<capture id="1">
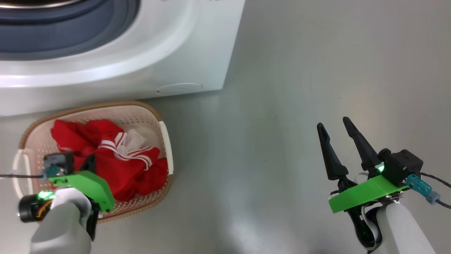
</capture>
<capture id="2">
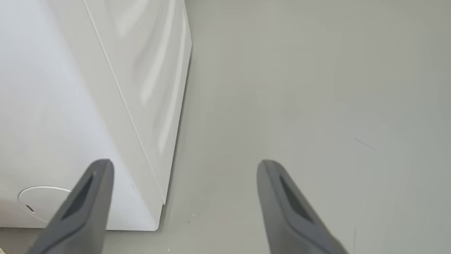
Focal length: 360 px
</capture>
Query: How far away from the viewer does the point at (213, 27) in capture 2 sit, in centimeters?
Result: 71.9
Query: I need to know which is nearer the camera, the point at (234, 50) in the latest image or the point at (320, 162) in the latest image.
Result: point at (320, 162) in the latest image
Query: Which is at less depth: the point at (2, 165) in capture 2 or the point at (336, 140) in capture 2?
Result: point at (2, 165) in capture 2
